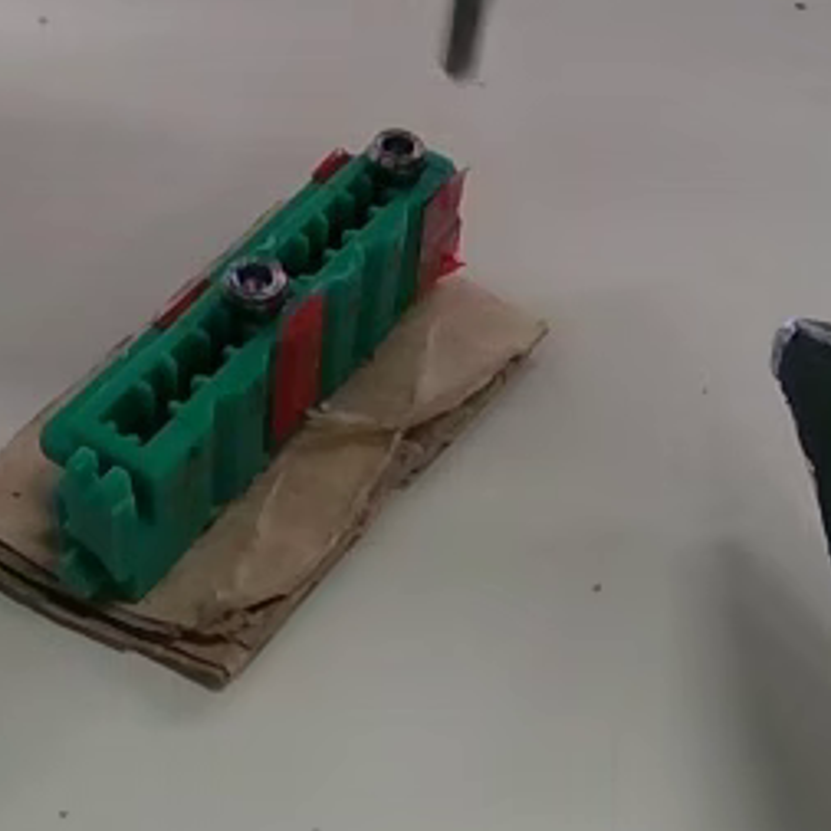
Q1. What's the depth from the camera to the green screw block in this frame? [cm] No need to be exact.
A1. 10

